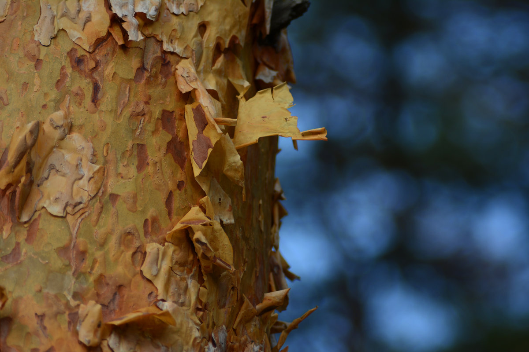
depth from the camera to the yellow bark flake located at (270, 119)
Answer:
384 mm
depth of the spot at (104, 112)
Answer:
358 mm
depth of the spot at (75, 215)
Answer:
345 mm
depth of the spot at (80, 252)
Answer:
341 mm
